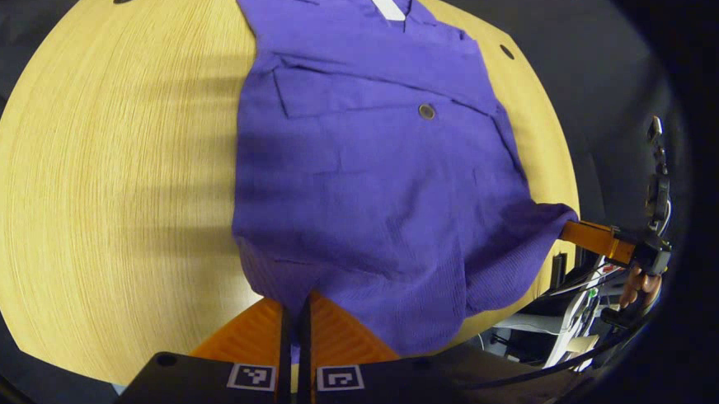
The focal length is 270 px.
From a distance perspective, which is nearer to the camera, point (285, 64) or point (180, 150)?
point (180, 150)

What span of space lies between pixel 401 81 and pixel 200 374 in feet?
1.188

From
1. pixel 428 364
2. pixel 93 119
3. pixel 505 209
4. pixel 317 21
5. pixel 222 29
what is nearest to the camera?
pixel 428 364

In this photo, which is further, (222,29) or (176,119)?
(222,29)

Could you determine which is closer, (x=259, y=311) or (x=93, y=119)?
(x=259, y=311)

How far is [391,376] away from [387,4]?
56.3cm

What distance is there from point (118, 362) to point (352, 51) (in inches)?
19.93

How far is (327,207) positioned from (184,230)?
5.30 inches

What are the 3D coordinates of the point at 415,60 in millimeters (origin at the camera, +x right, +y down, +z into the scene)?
(95, -229, 333)

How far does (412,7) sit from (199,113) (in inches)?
18.34

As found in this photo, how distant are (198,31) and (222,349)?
14.70 inches

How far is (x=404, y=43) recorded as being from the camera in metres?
0.338

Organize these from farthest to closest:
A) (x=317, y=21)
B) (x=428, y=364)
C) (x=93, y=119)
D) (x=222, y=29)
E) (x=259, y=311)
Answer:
(x=317, y=21) > (x=222, y=29) > (x=93, y=119) > (x=259, y=311) > (x=428, y=364)

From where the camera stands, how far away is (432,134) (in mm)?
314

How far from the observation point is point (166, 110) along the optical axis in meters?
0.197

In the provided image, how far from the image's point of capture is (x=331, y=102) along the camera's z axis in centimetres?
26.3

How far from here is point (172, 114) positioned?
0.200 meters

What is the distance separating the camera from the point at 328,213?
24.3cm

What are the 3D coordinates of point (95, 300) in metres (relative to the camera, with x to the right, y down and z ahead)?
(-0.244, 0.118, 0.140)

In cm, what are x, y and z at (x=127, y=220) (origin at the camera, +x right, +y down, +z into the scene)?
(-20.6, 2.2, 17.0)

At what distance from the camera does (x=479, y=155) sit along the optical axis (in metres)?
0.349

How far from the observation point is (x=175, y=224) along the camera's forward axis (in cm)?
19.1

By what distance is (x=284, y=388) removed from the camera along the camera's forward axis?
0.204 feet
